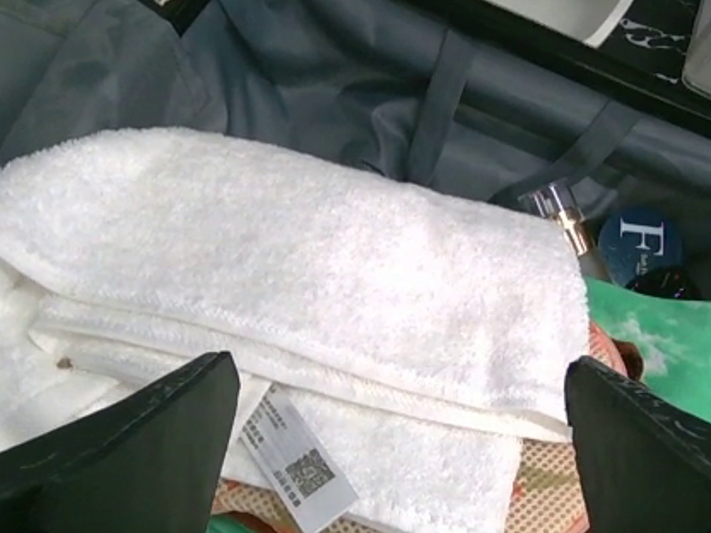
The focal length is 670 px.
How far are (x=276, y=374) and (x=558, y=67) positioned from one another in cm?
27.5

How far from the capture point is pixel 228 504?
27.8cm

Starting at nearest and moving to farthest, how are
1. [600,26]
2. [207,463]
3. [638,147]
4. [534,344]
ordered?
[207,463] → [534,344] → [638,147] → [600,26]

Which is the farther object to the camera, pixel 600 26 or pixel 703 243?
pixel 600 26

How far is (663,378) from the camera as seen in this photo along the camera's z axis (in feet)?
1.15

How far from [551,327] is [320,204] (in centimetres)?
13.0

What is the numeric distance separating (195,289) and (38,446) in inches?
8.17

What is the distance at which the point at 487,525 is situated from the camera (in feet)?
0.87

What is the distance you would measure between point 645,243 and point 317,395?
0.906 ft

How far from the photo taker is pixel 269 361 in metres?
0.29

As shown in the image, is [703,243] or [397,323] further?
[703,243]

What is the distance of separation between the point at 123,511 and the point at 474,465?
207 mm

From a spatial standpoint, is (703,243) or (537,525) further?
(703,243)

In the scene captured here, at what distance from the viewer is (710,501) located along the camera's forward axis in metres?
0.07

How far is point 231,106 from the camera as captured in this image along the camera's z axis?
477 millimetres

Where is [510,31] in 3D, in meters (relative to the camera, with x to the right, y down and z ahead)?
(0.099, -0.149, 0.421)

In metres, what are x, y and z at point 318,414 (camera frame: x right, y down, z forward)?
(-0.015, 0.063, 0.284)

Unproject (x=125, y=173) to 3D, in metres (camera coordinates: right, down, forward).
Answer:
(-0.112, -0.045, 0.336)

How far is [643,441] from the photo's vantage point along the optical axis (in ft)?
0.32

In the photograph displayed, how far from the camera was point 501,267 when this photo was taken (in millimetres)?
336

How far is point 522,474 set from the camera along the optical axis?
28.9 centimetres

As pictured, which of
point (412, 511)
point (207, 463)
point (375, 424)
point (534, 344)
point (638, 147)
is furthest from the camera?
point (638, 147)

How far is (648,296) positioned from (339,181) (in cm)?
19.4
